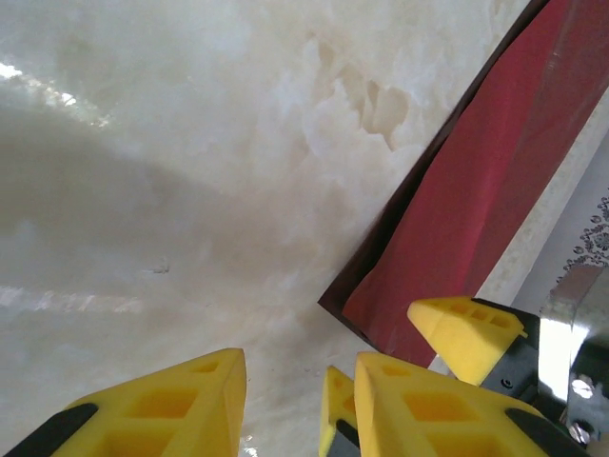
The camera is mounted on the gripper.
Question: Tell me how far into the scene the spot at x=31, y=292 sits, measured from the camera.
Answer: 4 inches

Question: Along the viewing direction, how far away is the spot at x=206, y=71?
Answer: 5 inches

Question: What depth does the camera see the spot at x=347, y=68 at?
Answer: 6 inches

